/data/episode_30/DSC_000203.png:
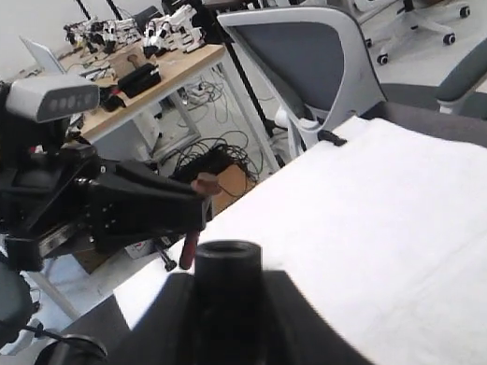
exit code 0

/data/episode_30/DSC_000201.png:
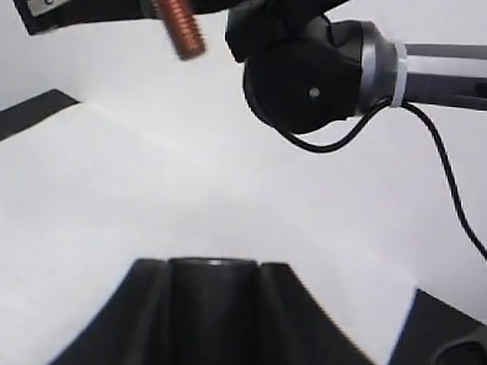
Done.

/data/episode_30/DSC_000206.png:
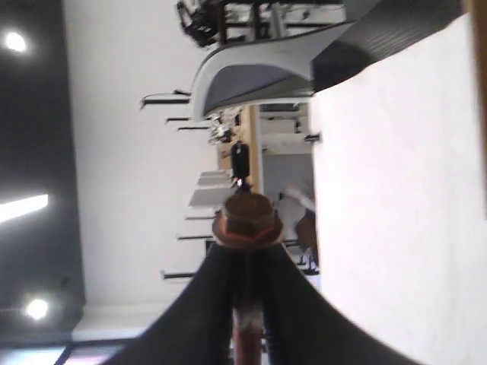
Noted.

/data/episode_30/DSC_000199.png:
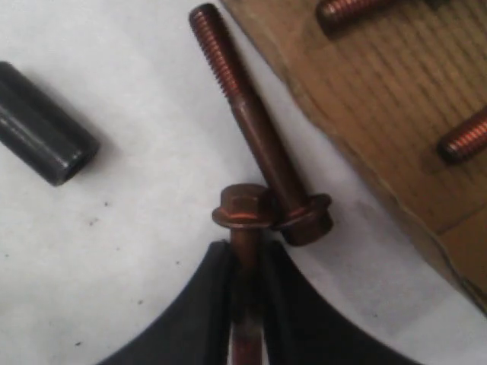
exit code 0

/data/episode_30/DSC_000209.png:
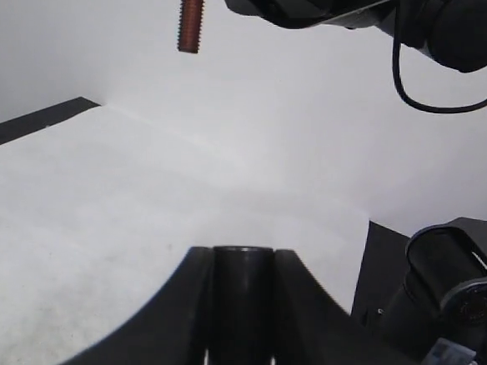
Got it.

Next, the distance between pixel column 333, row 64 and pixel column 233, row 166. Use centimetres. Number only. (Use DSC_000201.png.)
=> 54
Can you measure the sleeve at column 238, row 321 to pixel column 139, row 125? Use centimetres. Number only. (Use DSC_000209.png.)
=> 76
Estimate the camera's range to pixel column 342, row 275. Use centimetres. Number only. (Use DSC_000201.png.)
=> 84
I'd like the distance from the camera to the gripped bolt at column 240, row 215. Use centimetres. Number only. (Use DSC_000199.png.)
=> 11
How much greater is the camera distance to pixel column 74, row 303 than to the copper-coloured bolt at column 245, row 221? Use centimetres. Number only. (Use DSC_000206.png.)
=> 445
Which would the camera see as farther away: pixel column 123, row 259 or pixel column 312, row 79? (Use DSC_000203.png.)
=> pixel column 123, row 259
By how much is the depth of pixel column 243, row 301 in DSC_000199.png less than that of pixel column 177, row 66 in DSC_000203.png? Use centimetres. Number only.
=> 186
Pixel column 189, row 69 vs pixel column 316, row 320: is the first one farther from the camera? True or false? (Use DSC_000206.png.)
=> true
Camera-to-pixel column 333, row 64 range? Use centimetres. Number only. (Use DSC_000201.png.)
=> 34
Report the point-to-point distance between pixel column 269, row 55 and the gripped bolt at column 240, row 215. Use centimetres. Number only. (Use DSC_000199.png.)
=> 5
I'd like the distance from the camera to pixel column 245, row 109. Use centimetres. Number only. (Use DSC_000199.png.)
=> 11
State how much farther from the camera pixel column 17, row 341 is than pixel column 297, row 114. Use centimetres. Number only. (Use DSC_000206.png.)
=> 75
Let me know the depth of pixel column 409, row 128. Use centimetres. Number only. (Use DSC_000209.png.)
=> 67
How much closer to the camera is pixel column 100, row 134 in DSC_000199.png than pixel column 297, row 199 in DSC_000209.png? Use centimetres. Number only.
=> 63
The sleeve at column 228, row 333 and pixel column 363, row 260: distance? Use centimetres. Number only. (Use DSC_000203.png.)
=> 56
